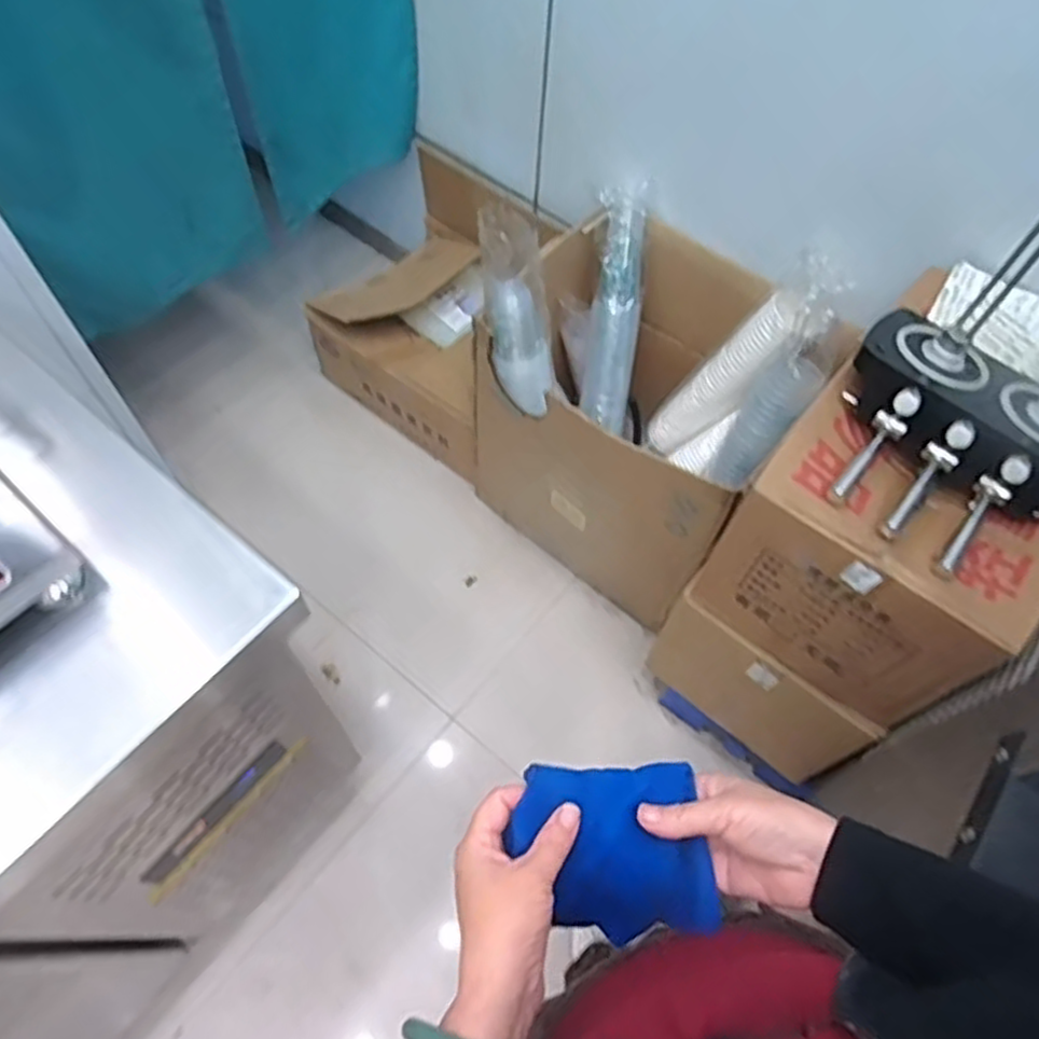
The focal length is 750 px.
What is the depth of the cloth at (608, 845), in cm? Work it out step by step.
Edge pixels: (504, 852), (710, 852)
Actual span ≈ 12.8 cm
Apparent span = 710 - 504 = 206 px
Depth = focal length × actual span / apparent span = 750 × 12.8 / 206 = 46.6 cm
